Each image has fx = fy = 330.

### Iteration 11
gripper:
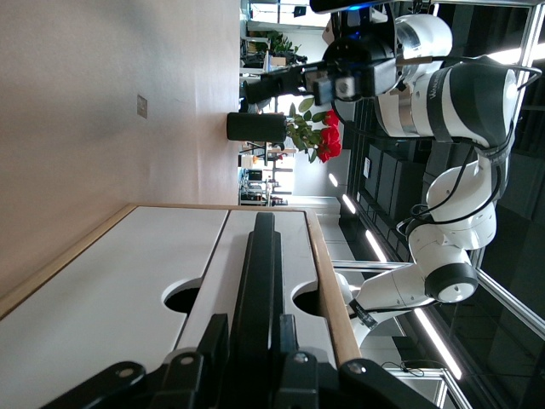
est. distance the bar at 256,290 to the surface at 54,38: 23.1 cm
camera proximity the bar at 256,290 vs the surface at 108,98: the bar at 256,290
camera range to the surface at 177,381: 10.2 cm
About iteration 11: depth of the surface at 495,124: 41.3 cm

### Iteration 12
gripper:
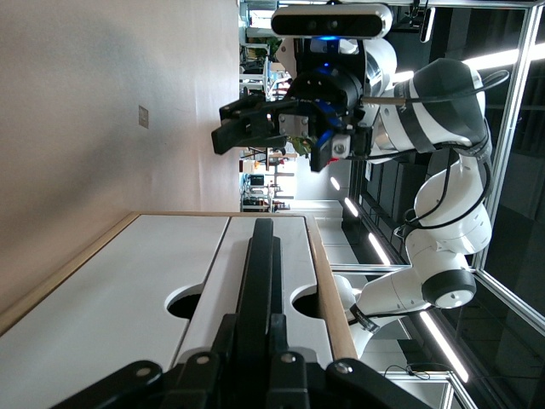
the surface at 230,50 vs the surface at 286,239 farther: the surface at 230,50
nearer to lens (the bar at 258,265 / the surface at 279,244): the bar at 258,265
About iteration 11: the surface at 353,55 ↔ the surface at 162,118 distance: 26.9 cm
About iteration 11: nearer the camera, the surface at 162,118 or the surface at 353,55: the surface at 353,55
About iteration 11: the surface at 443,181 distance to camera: 57.7 cm
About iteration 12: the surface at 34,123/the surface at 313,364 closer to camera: the surface at 313,364
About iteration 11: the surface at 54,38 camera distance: 23.4 cm
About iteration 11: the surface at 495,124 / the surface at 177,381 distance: 46.6 cm
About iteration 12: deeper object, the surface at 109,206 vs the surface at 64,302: the surface at 109,206
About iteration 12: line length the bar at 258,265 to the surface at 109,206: 20.4 cm
